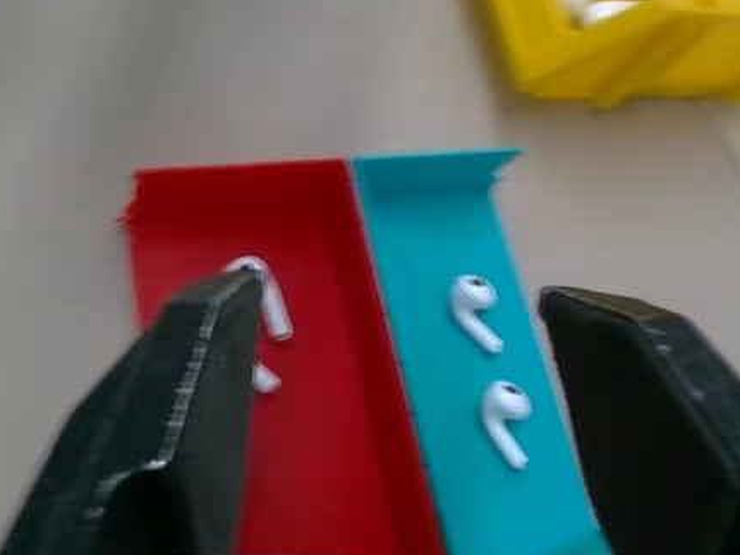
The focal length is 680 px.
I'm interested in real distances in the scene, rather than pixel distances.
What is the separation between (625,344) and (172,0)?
23.8 cm

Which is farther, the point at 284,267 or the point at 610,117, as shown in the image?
the point at 610,117

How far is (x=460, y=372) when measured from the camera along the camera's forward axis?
0.241 meters

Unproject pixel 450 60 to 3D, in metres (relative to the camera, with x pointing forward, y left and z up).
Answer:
(0.294, -0.035, 0.095)

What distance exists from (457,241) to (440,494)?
0.303 ft

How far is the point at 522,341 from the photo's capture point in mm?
253

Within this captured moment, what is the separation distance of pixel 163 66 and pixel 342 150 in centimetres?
7.3

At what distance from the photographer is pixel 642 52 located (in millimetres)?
269

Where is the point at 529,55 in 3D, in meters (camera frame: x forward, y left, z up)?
(0.270, -0.064, 0.089)

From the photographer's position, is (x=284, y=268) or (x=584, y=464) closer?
(x=584, y=464)

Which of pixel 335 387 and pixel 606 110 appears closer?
pixel 335 387

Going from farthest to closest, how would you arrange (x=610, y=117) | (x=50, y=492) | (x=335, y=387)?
1. (x=610, y=117)
2. (x=335, y=387)
3. (x=50, y=492)

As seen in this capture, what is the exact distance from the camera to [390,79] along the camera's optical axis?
0.279 meters

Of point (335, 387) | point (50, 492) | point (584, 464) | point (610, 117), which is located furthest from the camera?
point (610, 117)

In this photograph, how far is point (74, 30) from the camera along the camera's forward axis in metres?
0.238

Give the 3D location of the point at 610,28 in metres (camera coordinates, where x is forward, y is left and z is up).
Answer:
(0.253, -0.091, 0.094)

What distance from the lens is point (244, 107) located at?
25.1 cm

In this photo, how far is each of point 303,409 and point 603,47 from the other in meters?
0.175

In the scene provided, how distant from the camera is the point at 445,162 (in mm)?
244

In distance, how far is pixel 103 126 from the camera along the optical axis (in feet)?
0.751

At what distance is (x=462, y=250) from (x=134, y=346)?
0.645ft

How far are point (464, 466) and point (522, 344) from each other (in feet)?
0.171

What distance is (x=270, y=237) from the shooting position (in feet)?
0.761
